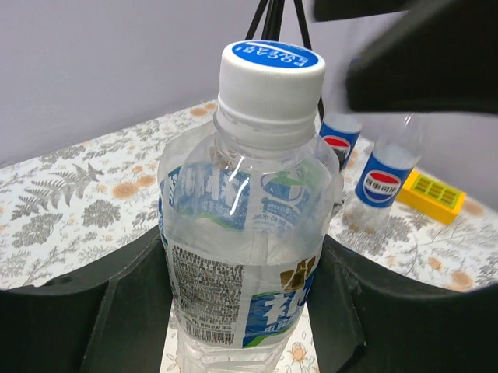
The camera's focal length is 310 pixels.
### To pick up the cap seen at column 270, row 79, how wide is it across? A rough figure will do.
Approximately 0.03 metres.

### Tell me the distance between the cap seen at column 270, row 79 and the bottle seen at column 246, row 203. A rough figure will do.
Approximately 0.03 metres.

